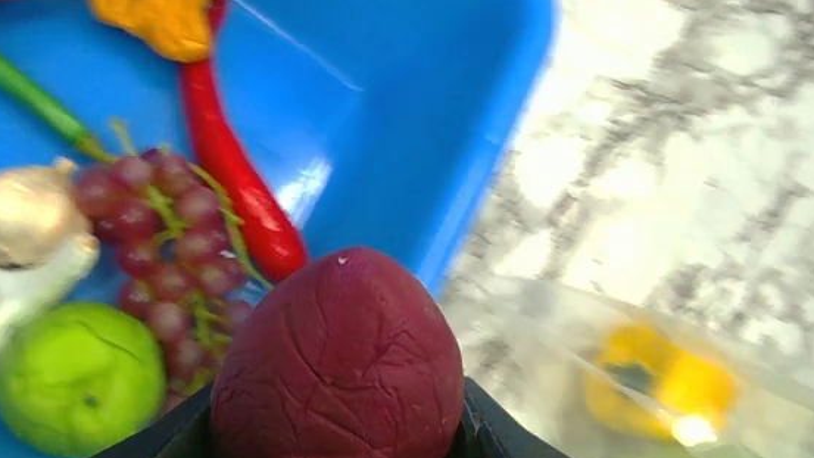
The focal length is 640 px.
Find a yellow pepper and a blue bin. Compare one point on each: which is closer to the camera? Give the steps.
Yellow pepper: pixel (152, 8), depth ≈ 30.5 cm
Blue bin: pixel (381, 46), depth ≈ 34.4 cm
Comparison: 30.5 < 34.4
Closer: yellow pepper
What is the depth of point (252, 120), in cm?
34.6
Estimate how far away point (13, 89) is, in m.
0.291
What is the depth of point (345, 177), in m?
0.354
